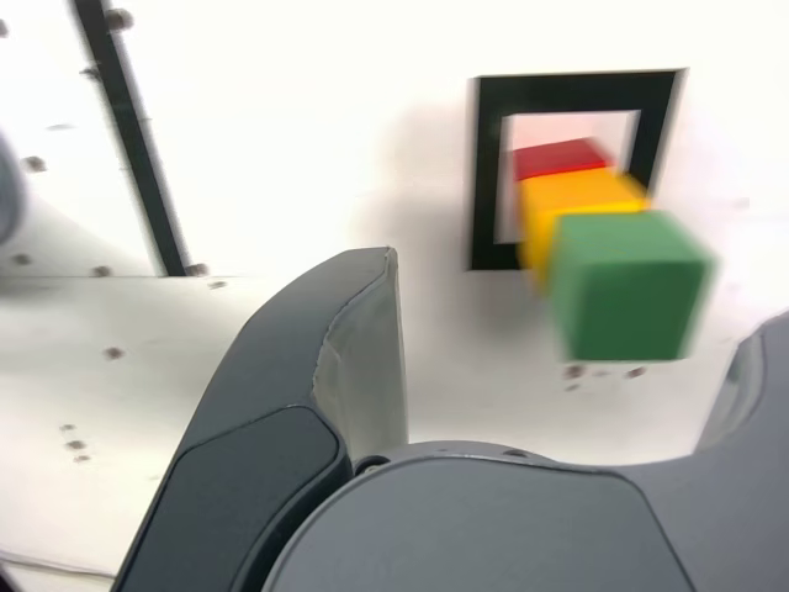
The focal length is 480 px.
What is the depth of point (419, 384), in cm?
33.0
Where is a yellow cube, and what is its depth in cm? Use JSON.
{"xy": [598, 190], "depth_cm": 19.1}
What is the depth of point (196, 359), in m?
0.33
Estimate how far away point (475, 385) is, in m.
0.33
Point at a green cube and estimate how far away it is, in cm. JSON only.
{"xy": [629, 276], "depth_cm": 14.6}
